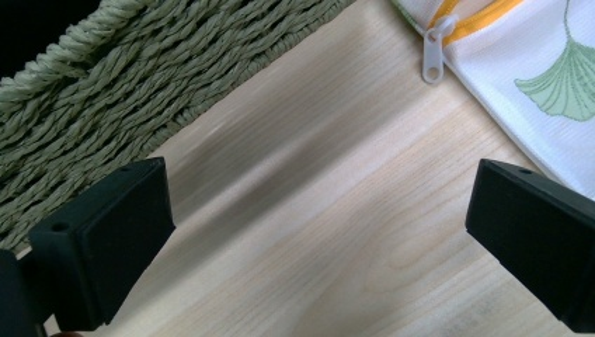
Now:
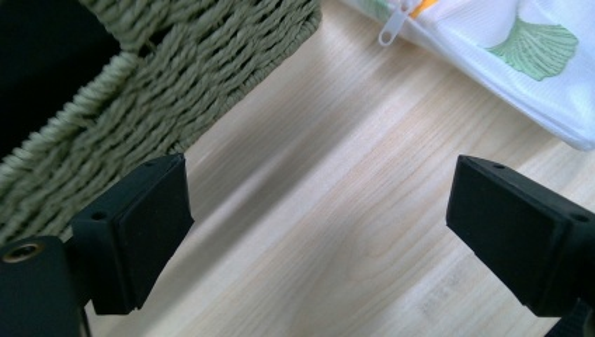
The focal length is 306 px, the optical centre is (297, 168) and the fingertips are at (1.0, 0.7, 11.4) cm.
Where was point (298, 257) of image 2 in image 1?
[310, 257]
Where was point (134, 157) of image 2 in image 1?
[134, 121]
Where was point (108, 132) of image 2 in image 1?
[104, 88]
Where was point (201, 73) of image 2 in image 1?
[223, 28]
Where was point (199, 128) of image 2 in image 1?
[214, 95]
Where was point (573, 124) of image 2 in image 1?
out of view
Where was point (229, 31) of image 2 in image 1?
out of view
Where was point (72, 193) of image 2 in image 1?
[57, 155]
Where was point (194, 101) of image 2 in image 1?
[211, 62]
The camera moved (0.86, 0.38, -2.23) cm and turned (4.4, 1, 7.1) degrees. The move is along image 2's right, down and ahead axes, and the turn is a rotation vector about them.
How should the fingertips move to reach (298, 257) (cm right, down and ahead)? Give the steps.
In image 1: (310, 257)
Lens distortion: small
Corrected for the turn = (310, 257) rotated by (-4.4, -1, -7.1) degrees = (318, 281)
Shift in y = 281 − 257 = 24 px
Pixels from centre = 281 − 168 = 113 px
Depth = (focal length × move down − pixels from centre × move ahead) / shift = (306 × 0.38 − 113 × (-2.23)) / 24 = (116.28 − (-251.99)) / 24 = 368.27 / 24 = 15.3 cm
Right of the camera = (x − centre x) × depth / focal length = (298 − 297) × 15.3 / 306 = 0.1 cm
Down from the camera = (y − centre y) × depth / focal length = (257 − 168) × 15.3 / 306 = 4.5 cm
Offset = (right, down, depth) − fingertips = (0.1, 4.5, 15.3) − (1.0, 0.7, 11.4) = (-0.9, 3.8, 3.9) cm
Between the fingers? no
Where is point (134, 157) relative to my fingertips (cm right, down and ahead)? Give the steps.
In image 1: (134, 121)
Lens distortion: small
Corrected for the turn = (134, 121) rotated by (-4.4, -1, -7.1) degrees = (125, 165)
Shift in x = 125 − 134 = -9 px, too small to triangulate
Depth ≈ 14.3 cm
Right of the camera = (x − centre x) × depth / focal length = (134 − 297) × 14.3 / 306 = -7.6 cm
Down from the camera = (y − centre y) × depth / focal length = (157 − 168) × 14.3 / 306 = -0.5 cm
Offset = (right, down, depth) − fingertips = (-7.6, -0.5, 14.3) − (1.0, 0.7, 11.4) = (-8.6, -1.2, 2.9) cm
Between the fingers? no
